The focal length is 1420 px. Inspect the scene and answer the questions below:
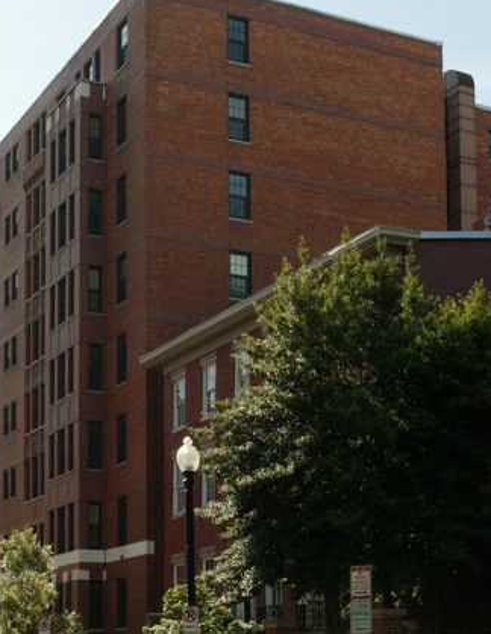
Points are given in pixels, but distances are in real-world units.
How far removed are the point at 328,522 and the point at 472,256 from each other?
14.2m

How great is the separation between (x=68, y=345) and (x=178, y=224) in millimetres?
7771

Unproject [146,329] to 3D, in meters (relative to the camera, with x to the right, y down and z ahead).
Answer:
(-3.44, 0.42, 49.14)

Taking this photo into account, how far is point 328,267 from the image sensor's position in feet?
99.3

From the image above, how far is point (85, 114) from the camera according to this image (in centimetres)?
5445

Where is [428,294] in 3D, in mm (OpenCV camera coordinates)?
(4641, -578, 35949)

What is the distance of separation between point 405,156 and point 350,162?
9.18 ft

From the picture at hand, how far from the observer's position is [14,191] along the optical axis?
6454cm

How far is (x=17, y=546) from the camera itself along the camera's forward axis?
44.8m

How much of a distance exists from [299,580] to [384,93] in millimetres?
33406

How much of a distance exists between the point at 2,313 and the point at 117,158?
48.8ft

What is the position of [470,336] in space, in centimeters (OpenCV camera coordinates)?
(428, 37, 2688)

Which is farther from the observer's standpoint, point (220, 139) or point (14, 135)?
point (14, 135)

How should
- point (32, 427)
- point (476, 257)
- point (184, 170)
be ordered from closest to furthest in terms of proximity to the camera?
point (476, 257), point (184, 170), point (32, 427)

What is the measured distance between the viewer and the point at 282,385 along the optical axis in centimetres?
2677

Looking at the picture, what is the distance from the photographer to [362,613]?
19.8 m

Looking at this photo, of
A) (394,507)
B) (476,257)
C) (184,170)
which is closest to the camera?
(394,507)

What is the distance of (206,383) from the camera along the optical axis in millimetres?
45101

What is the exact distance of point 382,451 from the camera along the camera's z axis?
2561cm

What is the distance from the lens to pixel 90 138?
54.5 metres

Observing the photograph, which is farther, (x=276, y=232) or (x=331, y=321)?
(x=276, y=232)

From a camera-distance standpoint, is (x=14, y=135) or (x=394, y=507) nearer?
(x=394, y=507)

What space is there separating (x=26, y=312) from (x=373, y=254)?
2706 cm
